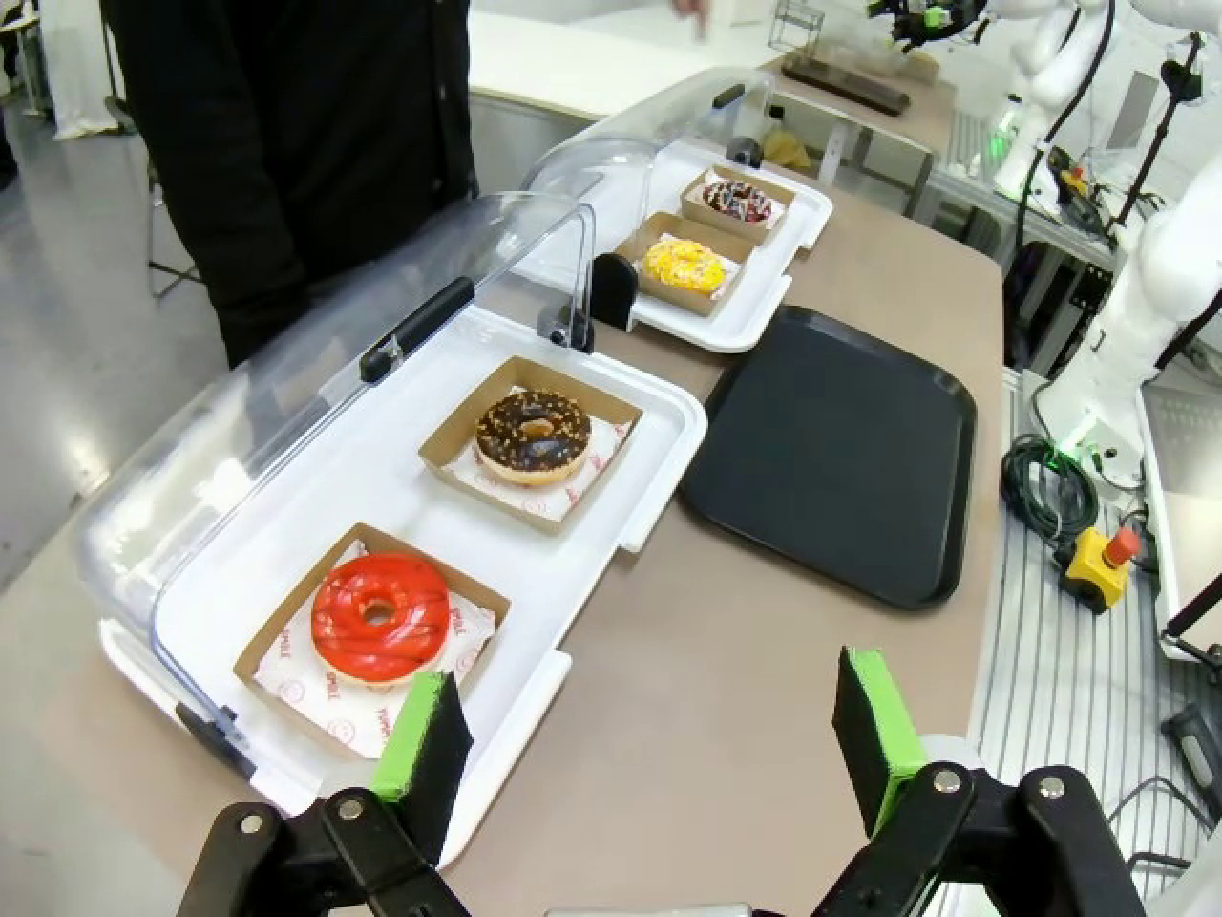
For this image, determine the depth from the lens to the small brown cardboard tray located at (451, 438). ~53.1 cm.
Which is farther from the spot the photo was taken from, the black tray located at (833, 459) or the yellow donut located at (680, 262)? The yellow donut.
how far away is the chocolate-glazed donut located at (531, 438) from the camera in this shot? ~53.6 cm.
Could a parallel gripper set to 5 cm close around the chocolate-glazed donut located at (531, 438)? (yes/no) No.
